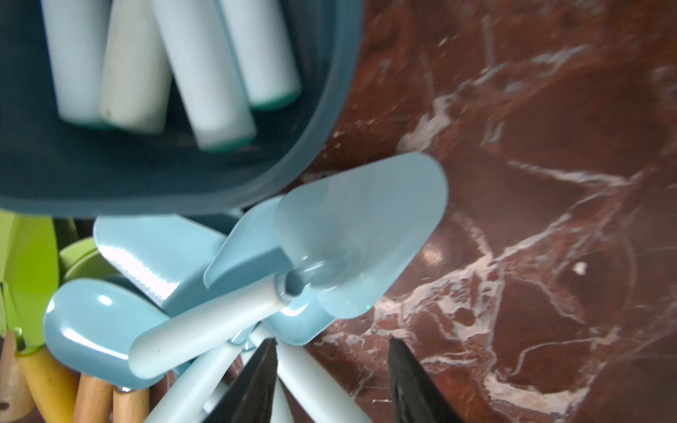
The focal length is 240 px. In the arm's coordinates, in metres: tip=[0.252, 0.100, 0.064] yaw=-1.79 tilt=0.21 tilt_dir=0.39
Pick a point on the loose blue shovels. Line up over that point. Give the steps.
Loose blue shovels: at (352, 234)
Where the gripper would land: (340, 300)
Gap right in the image ≈ 0.005 m
Gap up in the image ≈ 0.034 m
Image right, in the arm's axes = (cos(yaw), sin(yaw)) = (cos(-1.79), sin(-1.79)) = (-0.217, -0.976)
Image up, in the arm's axes = (-sin(yaw), cos(yaw)) = (0.976, -0.217)
Move = gap right × image right + gap up × image up = 0.005 × (-0.217, -0.976) + 0.034 × (0.976, -0.217) = (0.032, -0.012) m
Goal = tip + move = (0.252, 0.100) + (0.032, -0.012) = (0.284, 0.088) m
Length of the move = √(0.032² + (-0.012)²) = 0.034 m
Lined up already (within 0.02 m)? 0.034 ≥ 0.02, so no
